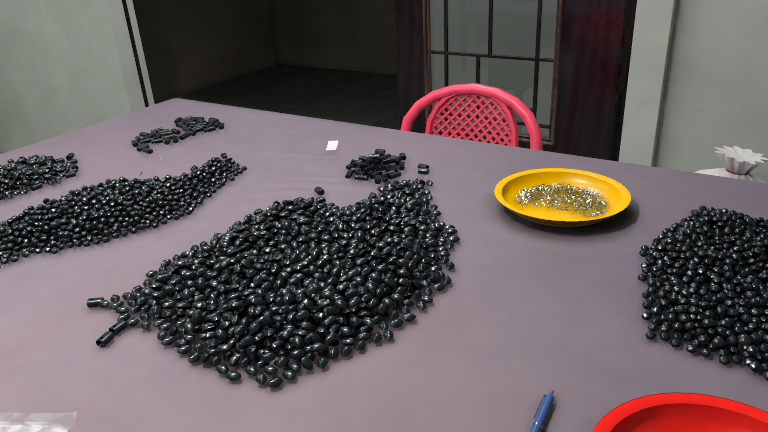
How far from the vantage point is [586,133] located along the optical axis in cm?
235.2

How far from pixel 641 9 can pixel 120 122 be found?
167.0cm

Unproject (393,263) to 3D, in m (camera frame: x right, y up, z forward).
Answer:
(0.014, -0.068, 0.910)

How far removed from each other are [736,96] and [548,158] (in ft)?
3.729

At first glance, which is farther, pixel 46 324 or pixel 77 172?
pixel 77 172

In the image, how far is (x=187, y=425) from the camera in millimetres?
679

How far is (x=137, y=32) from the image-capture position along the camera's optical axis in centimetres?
296.8

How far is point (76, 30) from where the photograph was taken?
2999mm

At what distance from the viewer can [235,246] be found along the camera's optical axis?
1.025m

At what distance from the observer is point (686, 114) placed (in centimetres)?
218.1

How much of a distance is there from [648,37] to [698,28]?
0.497ft

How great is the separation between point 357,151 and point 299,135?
0.202 meters

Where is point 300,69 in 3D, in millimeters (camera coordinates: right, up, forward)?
(-744, 1305, 5624)

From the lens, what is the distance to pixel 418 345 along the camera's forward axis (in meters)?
0.783

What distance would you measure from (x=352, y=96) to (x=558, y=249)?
3.870 m

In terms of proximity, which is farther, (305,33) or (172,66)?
(305,33)

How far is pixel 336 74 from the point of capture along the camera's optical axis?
17.631 feet

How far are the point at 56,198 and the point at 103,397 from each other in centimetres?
68.5

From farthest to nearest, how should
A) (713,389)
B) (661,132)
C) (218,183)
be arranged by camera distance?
(661,132)
(218,183)
(713,389)

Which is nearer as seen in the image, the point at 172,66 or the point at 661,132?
the point at 661,132

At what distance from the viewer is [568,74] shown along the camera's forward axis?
7.549 ft

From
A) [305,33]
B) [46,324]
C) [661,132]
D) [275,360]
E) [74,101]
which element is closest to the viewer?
[275,360]

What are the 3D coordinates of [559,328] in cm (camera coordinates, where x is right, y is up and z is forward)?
(22.2, -14.2, 79.9)
